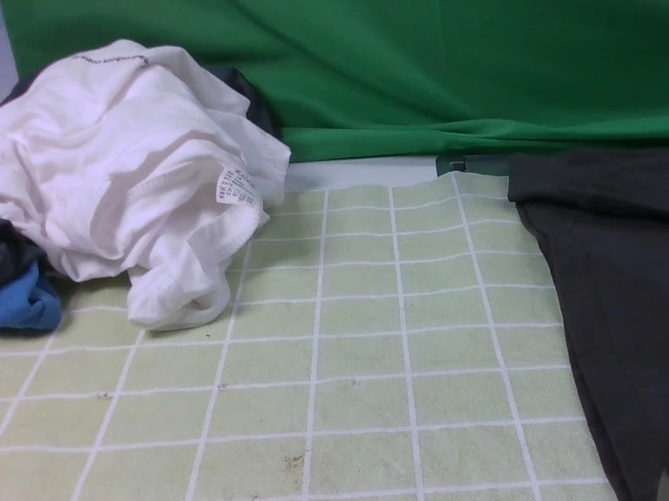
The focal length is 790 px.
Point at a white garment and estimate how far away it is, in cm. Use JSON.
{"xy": [99, 158], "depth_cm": 45.3}
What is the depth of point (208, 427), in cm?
36.2
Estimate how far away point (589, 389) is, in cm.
37.5
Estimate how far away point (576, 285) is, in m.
0.455
